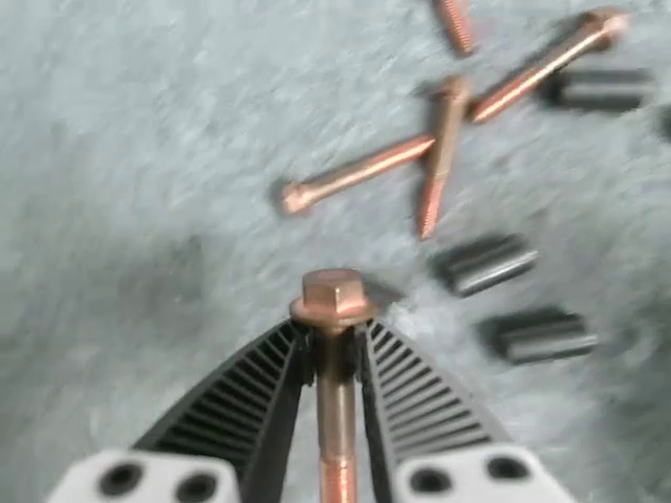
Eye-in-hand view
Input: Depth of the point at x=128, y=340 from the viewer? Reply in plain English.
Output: In this image, the depth of the point at x=128, y=340 is roughly 228 mm.
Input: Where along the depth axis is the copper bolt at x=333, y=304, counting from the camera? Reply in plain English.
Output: The picture puts the copper bolt at x=333, y=304 at a depth of 120 mm.
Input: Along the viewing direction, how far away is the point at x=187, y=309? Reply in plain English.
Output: The z-distance from the camera to the point at x=187, y=309 is 227 mm.
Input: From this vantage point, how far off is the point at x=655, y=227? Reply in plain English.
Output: The z-distance from the camera to the point at x=655, y=227 is 211 mm.
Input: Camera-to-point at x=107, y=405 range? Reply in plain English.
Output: The point at x=107, y=405 lies at roughly 227 mm from the camera.
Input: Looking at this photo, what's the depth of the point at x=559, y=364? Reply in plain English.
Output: The estimated depth of the point at x=559, y=364 from the camera is 209 mm.
